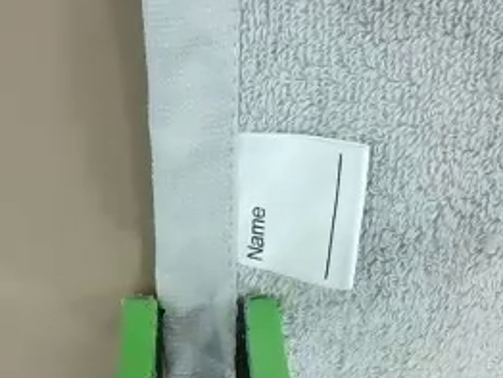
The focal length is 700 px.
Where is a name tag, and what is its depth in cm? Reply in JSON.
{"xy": [302, 212], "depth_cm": 14.0}
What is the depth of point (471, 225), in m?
0.141
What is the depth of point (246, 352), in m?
0.127
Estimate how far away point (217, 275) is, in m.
0.145
